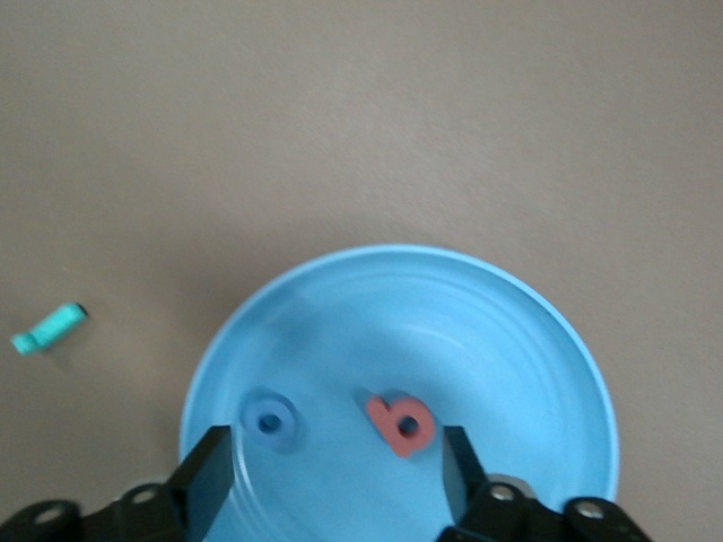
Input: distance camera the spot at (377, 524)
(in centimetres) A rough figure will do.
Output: From where the picture was taken, the spot at (377, 524) is about 22 centimetres away.
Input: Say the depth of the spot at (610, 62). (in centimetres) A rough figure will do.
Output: In camera coordinates, the spot at (610, 62) has a depth of 21 centimetres.
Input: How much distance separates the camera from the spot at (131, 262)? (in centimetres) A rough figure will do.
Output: In camera coordinates, the spot at (131, 262) has a depth of 22 centimetres.
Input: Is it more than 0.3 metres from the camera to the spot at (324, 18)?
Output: no
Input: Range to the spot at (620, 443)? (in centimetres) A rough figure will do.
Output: The camera sees the spot at (620, 443) at a depth of 22 centimetres.
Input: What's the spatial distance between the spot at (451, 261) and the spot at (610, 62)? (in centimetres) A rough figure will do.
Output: The segment joining the spot at (451, 261) and the spot at (610, 62) has a length of 12 centimetres.
